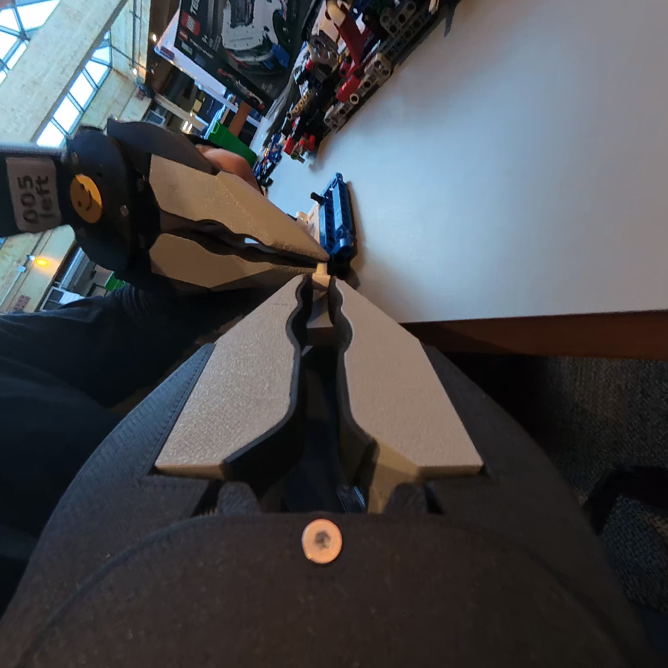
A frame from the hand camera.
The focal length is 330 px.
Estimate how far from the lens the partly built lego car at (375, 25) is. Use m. approximately 0.234 meters
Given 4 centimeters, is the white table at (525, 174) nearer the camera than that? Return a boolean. false
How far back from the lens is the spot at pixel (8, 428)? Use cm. approximately 22.9 centimeters
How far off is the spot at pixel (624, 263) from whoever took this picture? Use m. approximately 0.078 meters
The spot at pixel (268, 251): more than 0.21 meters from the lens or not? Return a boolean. false
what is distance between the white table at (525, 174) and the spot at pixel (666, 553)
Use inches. approximately 28.4 inches
